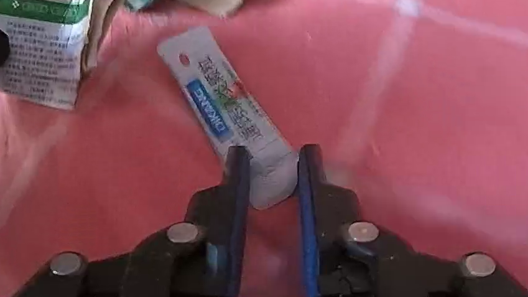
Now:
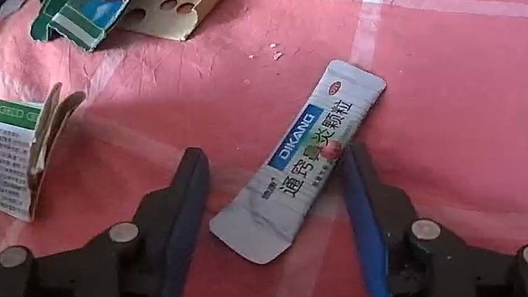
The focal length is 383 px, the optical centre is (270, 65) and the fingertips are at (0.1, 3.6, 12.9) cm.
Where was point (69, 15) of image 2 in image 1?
out of view
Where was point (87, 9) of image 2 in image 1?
out of view
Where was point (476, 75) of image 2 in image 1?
[490, 96]
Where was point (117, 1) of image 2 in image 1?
out of view
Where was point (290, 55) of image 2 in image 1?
[323, 48]
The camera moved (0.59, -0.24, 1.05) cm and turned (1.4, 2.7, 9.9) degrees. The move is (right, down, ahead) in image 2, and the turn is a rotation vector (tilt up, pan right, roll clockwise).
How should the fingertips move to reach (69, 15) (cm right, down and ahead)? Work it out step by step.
Match in image 1: out of view, so can't triangulate
Depth ~ 17.9 cm
Right of the camera ~ -10.5 cm
Down from the camera ~ -2.6 cm
From the fingertips = (right, down, depth) - fingertips = (-10.5, -2.6, 17.9) - (0.1, 3.6, 12.9) = (-10.6, -6.2, 5.0) cm
Between the fingers? no
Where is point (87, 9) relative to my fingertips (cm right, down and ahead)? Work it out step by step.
Match in image 1: out of view, so can't triangulate
Depth ~ 18.2 cm
Right of the camera ~ -9.6 cm
Down from the camera ~ -2.9 cm
From the fingertips = (right, down, depth) - fingertips = (-9.6, -2.9, 18.2) - (0.1, 3.6, 12.9) = (-9.7, -6.5, 5.3) cm
Between the fingers? no
